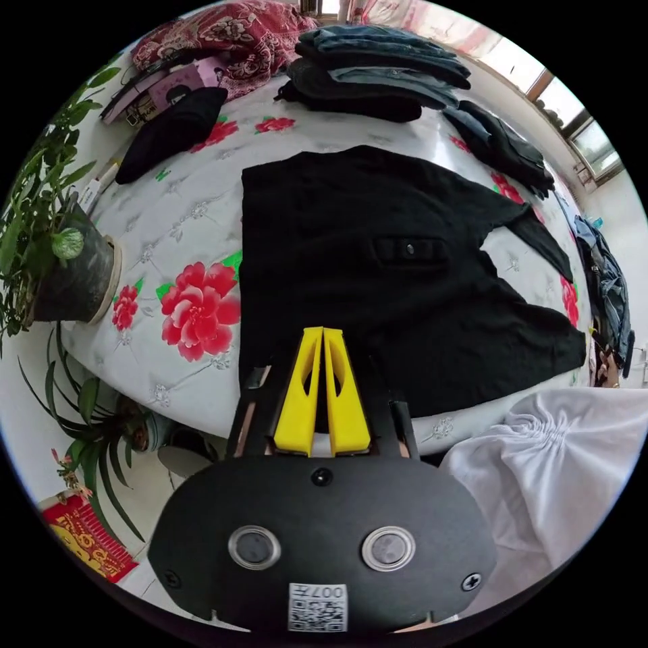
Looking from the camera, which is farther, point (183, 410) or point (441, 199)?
point (441, 199)

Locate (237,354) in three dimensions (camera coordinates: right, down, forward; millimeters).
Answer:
(-119, 34, 236)

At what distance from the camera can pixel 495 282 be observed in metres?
0.260

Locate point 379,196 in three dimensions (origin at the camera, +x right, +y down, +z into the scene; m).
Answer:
(0.086, -0.219, 0.268)

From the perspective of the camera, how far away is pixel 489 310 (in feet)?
0.853

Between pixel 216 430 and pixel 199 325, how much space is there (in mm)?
157

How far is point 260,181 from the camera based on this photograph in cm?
25.9

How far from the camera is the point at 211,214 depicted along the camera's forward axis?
0.256 meters

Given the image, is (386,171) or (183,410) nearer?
(183,410)

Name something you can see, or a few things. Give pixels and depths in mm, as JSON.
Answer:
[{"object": "bed", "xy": [189, 223], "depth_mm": 253}, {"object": "black pants", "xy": [378, 284], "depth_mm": 253}]

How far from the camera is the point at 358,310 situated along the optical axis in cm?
24.7

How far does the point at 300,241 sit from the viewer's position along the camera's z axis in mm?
253

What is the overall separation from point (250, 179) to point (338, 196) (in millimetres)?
162

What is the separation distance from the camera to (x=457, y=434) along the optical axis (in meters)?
0.233

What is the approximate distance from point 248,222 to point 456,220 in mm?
369

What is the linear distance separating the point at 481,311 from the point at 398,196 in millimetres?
244

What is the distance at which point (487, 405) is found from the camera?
240 millimetres
